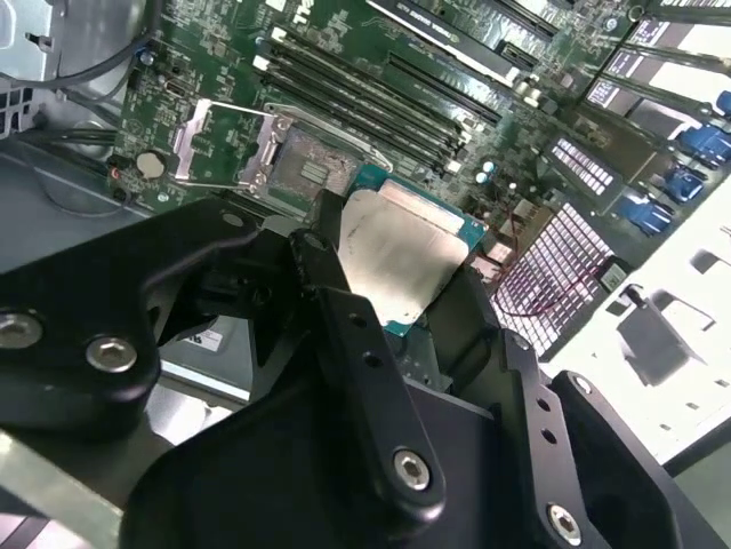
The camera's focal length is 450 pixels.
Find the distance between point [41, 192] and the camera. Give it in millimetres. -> About 322 millimetres.
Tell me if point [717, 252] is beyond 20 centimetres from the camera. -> yes
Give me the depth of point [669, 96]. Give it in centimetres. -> About 23.5 centimetres.
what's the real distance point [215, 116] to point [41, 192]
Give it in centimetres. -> Around 13.6 centimetres, point to point.
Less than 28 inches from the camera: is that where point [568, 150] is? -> yes
